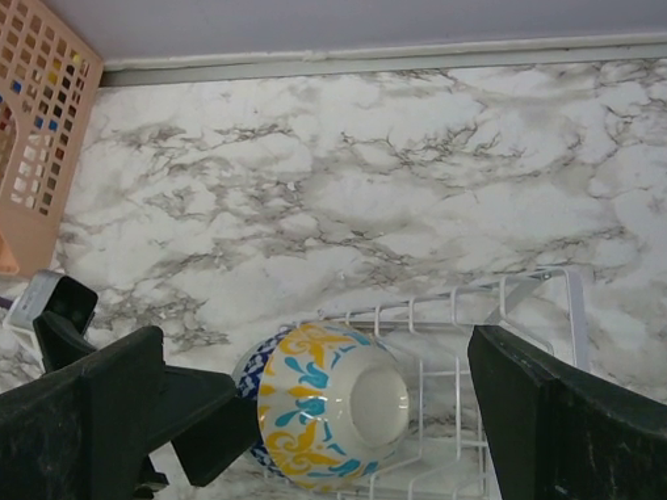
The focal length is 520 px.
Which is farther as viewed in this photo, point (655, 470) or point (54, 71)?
point (54, 71)

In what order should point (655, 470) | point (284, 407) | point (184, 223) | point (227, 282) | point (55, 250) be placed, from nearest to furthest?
point (655, 470) → point (284, 407) → point (227, 282) → point (184, 223) → point (55, 250)

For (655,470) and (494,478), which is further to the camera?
(494,478)

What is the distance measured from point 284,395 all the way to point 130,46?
0.57 meters

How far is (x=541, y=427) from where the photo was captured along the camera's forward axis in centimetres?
9.7

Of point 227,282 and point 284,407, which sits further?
point 227,282

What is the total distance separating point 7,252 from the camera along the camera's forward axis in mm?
649

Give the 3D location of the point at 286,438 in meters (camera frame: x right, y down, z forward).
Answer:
(-0.030, 0.121, 0.327)

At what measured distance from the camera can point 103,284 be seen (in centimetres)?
61.6

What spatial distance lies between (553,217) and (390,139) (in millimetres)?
190

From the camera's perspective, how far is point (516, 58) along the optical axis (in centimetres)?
56.5

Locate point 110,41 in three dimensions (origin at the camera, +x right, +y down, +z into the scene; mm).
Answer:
(-293, -275, 690)

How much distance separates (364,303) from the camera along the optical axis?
1.718 ft

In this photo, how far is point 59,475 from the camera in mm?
92

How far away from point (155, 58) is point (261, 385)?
0.54m

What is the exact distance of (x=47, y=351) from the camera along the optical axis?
11.18 inches

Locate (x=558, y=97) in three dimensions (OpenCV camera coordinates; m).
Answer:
(0.234, -0.158, 0.537)

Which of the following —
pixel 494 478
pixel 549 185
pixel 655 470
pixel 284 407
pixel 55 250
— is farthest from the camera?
pixel 55 250

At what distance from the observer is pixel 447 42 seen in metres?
0.59

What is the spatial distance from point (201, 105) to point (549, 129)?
0.41 m

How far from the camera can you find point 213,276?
1.900 feet

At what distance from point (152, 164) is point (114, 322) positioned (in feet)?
0.66

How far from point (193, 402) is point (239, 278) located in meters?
0.30
